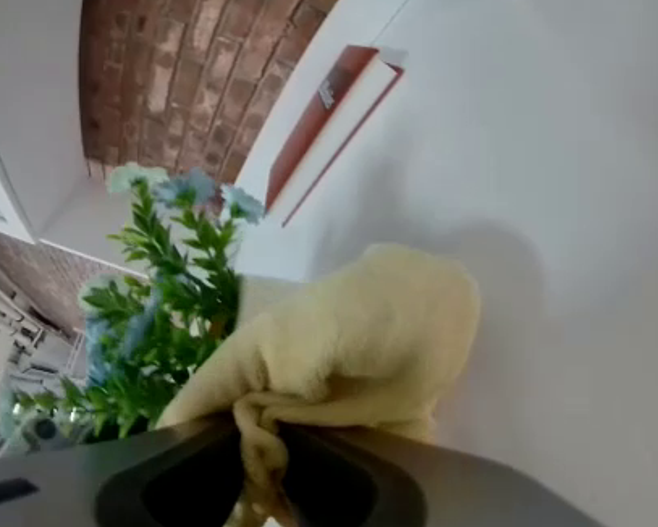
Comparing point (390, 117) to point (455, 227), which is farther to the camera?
point (390, 117)

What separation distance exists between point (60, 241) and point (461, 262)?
733mm

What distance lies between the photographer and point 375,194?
21.1 cm

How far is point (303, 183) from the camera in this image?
32.2cm

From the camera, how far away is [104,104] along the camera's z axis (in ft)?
1.302

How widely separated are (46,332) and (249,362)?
393.0 cm

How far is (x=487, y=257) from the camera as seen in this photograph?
0.115 meters

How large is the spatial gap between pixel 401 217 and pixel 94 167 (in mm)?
883

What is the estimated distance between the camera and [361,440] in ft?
0.237

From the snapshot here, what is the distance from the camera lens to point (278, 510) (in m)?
0.077

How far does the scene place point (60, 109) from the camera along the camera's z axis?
0.277 metres

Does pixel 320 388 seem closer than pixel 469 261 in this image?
Yes

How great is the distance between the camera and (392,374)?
0.101 metres

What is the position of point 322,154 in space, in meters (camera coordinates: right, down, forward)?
(-0.004, -0.133, 0.296)

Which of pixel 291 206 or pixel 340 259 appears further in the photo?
pixel 291 206

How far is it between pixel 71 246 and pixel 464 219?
0.714m

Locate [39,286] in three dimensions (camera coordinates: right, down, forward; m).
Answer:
(-2.344, 0.118, 1.128)

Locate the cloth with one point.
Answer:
[359,341]
